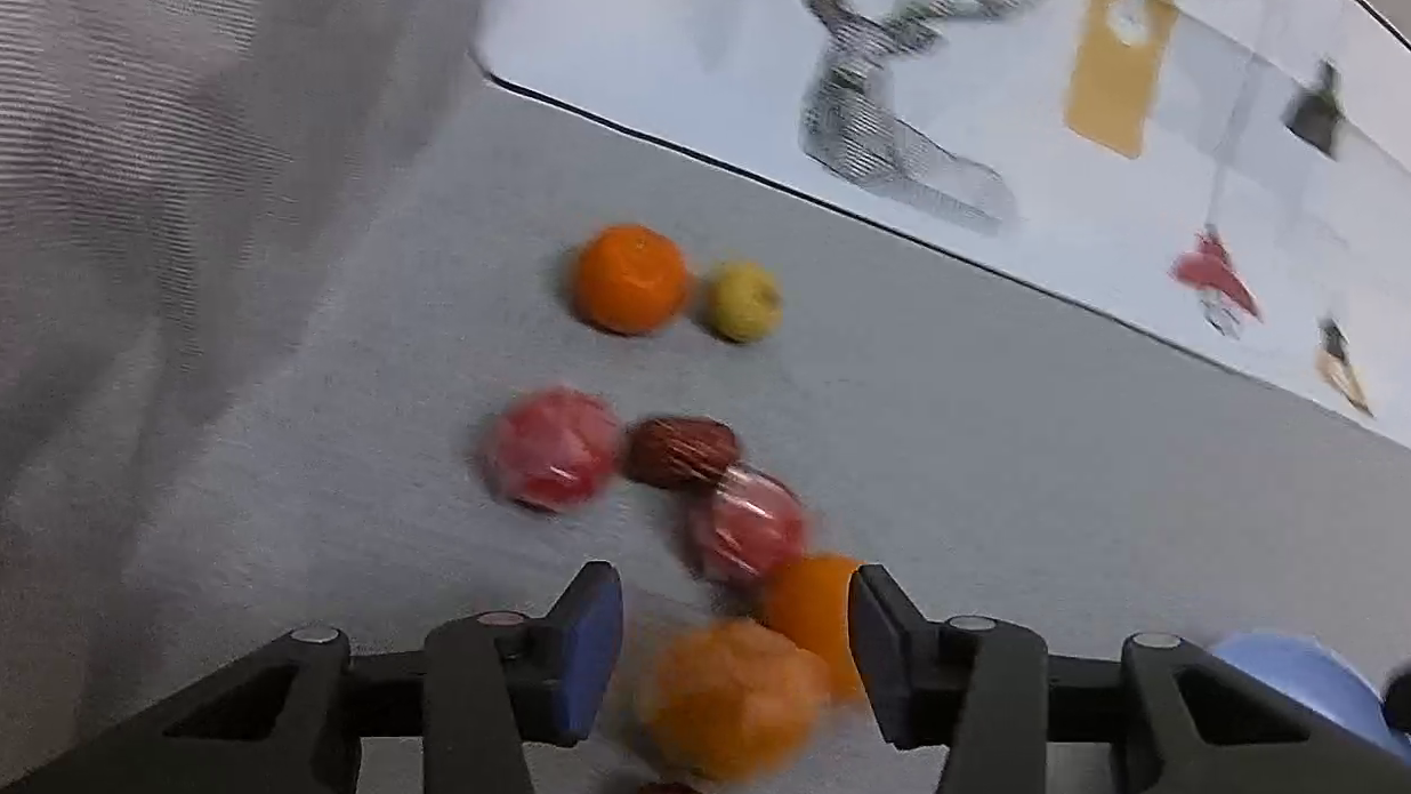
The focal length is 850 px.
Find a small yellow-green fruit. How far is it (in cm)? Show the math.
Location: (746, 301)
Edge pixels: (700, 303), (782, 303)
Size in the image = 782 - 700 = 82 px
True size ~ 2.8 cm
Distance from the camera = focal length * true size / size in the image = 850 * 2.8 / 82 = 29.0 cm
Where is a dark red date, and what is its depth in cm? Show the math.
Location: (683, 451)
Edge pixels: (683, 417), (683, 488)
Size in the image = 488 - 417 = 71 px
True size ~ 2.0 cm
Distance from the camera = focal length * true size / size in the image = 850 * 2.0 / 71 = 23.9 cm
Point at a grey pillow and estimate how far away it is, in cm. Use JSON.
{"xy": [138, 72], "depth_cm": 10.9}
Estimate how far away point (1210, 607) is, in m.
0.30
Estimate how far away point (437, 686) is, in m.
0.08
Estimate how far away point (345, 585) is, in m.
0.19
